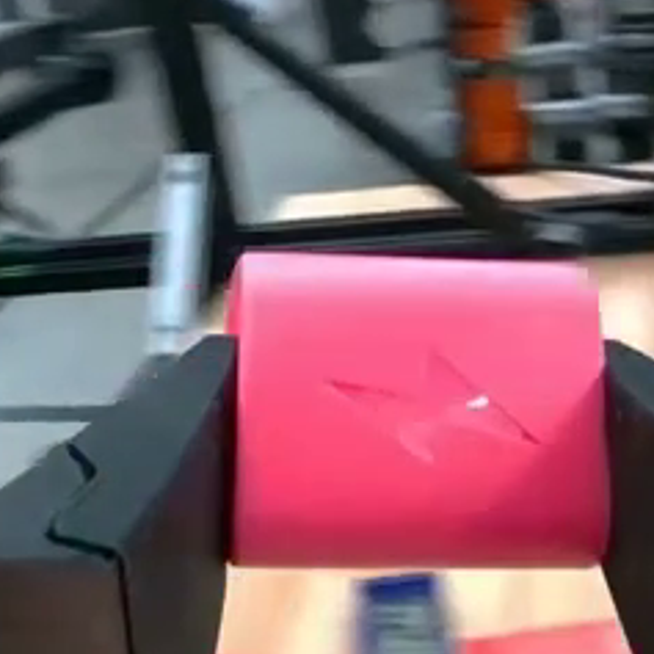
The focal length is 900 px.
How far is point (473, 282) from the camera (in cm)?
9.3
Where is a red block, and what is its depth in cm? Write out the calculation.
Position in the image: (415, 404)
Endpoints: (418, 258), (418, 567)
Apparent span = 567 - 258 = 309 px
Actual span ~ 3.1 cm
Distance from the camera = focal length * actual span / apparent span = 900 * 3.1 / 309 = 9.0 cm
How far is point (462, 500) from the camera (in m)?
0.084
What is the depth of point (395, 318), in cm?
9.0
